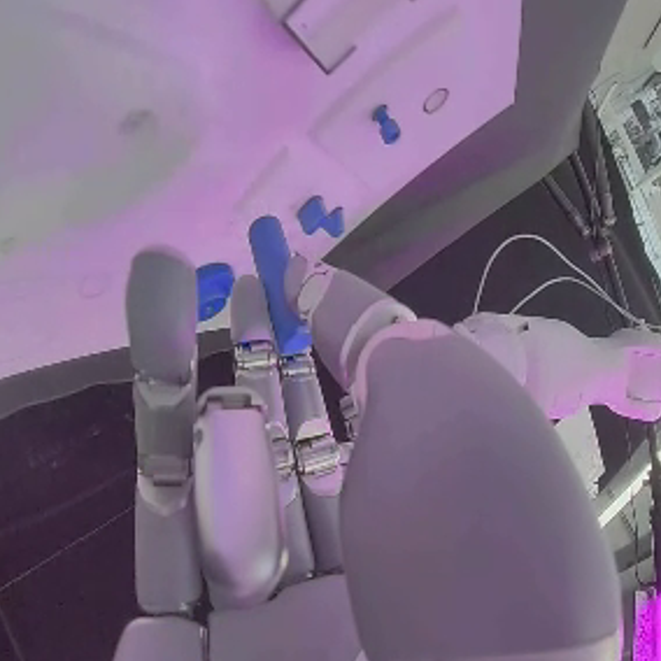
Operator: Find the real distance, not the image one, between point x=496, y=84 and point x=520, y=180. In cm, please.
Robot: 36.8 centimeters
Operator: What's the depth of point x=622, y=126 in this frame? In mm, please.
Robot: 1997 millimeters
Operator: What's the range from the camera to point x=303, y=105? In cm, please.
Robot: 16.7 centimeters
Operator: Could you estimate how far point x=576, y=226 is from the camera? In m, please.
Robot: 0.570 meters
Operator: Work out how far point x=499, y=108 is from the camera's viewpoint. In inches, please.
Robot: 10.2 inches
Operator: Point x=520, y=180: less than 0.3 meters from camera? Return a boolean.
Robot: False
